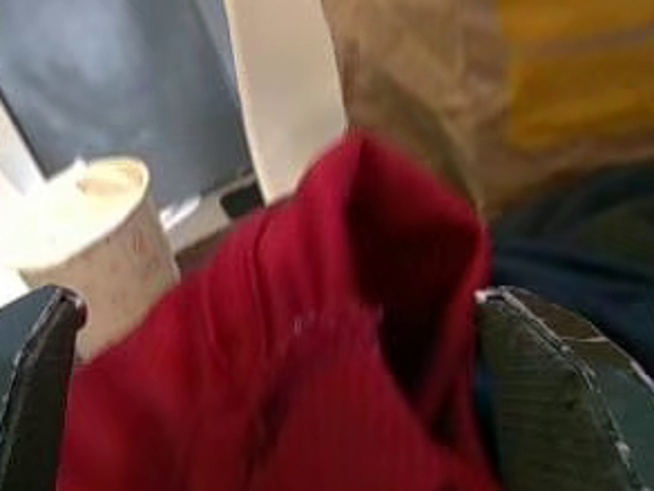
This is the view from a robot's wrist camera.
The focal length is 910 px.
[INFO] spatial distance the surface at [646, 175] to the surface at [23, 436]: 26 centimetres
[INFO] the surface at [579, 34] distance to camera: 31 centimetres
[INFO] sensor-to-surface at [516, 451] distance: 10 centimetres
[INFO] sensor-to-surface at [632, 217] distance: 26 centimetres
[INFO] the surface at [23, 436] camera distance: 8 centimetres
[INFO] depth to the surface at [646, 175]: 30 centimetres
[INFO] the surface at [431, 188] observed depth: 14 centimetres
